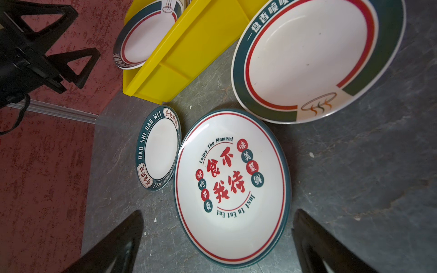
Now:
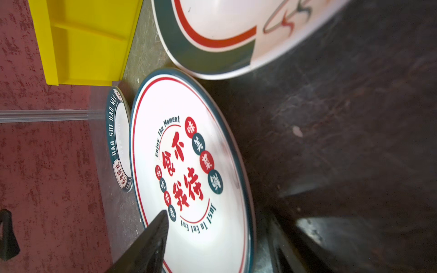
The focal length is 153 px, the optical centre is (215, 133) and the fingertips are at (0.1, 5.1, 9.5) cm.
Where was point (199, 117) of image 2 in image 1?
[253, 140]
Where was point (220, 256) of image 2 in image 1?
[254, 229]
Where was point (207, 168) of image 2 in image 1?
[252, 171]
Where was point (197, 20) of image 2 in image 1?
[260, 90]
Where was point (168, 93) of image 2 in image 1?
[232, 122]
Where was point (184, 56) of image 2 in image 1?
[250, 105]
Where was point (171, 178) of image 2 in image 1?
[213, 178]
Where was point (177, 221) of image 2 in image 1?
[213, 211]
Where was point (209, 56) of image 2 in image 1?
[266, 110]
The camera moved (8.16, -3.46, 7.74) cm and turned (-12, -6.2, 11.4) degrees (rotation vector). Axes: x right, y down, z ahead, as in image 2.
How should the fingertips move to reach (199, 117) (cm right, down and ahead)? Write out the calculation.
In image 1: (253, 140)
Lens distortion: small
Without the rotation = (253, 140) rotated by (12, 6.2, -11.4) degrees = (269, 98)
Shift in x = 269 - 199 = 70 px
Pixels from centre = 269 - 215 = 54 px
Depth = (focal length · move right - pixels from centre · move ahead) / shift = (153 · 8.16 - 54 · 7.74) / 70 = (1248.48 - 417.96) / 70 = 830.52 / 70 = 11.9 cm
Right of the camera = (x - centre x) · depth / focal length = (199 - 215) · 11.9 / 153 = -1.2 cm
Down from the camera = (y - centre y) · depth / focal length = (117 - 133) · 11.9 / 153 = -1.2 cm
From the fingertips = (right, down, depth) - fingertips = (-1.2, -1.2, 11.9) - (0.1, 5.1, 9.5) = (-1.3, -6.3, 2.4) cm
Between the fingers? no
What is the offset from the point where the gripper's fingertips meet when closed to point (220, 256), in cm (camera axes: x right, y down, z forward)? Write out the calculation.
In image 1: (254, 229)
Lens distortion: small
Without the rotation = (254, 229) rotated by (12, 6.2, -11.4) degrees = (282, 182)
Shift in y = 182 - 256 = -74 px
Pixels from centre = 182 - 133 = 49 px
Depth = (focal length · move down - pixels from centre · move ahead) / shift = (153 · (-3.46) - 49 · 7.74) / (-74) = (-529.38 - 379.26) / (-74) = -908.64 / (-74) = 12.3 cm
Right of the camera ≈ 0.4 cm
Down from the camera ≈ 9.2 cm
From the fingertips = (right, down, depth) - fingertips = (0.4, 9.2, 12.3) - (0.1, 5.1, 9.5) = (0.3, 4.1, 2.8) cm
Between the fingers? no
